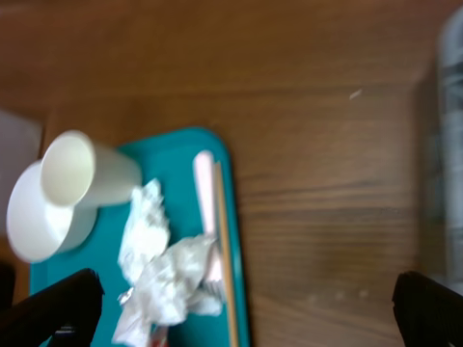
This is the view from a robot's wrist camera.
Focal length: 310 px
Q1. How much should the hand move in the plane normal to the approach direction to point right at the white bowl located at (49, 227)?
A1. 26.5 cm left, then 16.9 cm down

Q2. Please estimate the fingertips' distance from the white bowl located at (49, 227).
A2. approx. 41.6 cm

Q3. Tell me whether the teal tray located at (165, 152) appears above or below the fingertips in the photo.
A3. above

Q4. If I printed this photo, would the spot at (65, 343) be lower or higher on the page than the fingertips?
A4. lower

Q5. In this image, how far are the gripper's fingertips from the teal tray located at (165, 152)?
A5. approx. 29.8 cm

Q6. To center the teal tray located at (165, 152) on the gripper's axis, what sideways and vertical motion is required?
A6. 9.9 cm left, then 6.2 cm down

